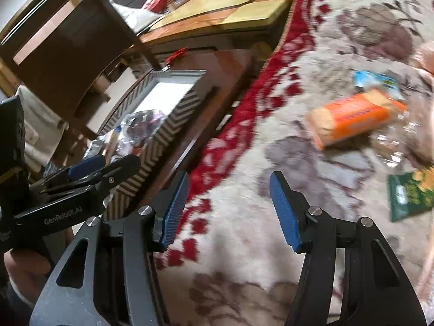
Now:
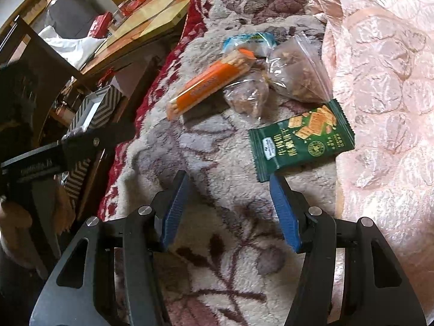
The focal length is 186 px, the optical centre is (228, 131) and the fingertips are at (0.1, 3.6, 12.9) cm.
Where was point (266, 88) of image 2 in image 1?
[405, 141]
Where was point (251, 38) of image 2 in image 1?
[384, 81]
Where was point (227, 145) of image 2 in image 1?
[368, 185]
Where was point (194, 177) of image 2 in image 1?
[344, 213]
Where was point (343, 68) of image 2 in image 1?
out of view
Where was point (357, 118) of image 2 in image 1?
out of view
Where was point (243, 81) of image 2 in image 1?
[389, 129]
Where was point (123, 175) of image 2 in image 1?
[227, 191]
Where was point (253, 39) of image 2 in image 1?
[386, 83]
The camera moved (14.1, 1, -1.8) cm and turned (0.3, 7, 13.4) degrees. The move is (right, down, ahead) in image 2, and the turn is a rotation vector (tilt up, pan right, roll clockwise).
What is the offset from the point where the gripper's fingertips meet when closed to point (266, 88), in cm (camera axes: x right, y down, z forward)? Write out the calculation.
In image 1: (405, 141)
Lens distortion: too large to triangulate
Estimated depth ≈ 17.8 cm
Right of the camera ≈ 3.7 cm
Down from the camera ≈ -4.3 cm
From the fingertips = (right, down, depth) - fingertips = (3.7, -4.3, 17.8) - (0.1, 3.6, 12.9) = (3.6, -7.9, 4.9) cm
Between the fingers? no
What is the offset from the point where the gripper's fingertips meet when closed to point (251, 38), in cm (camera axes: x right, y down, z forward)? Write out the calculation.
In image 1: (384, 81)
Lens distortion: too large to triangulate
Estimated depth ≈ 22.5 cm
Right of the camera ≈ 3.0 cm
Down from the camera ≈ -12.4 cm
From the fingertips = (right, down, depth) - fingertips = (3.0, -12.4, 22.5) - (0.1, 3.6, 12.9) = (2.9, -16.0, 9.6) cm
Between the fingers? no
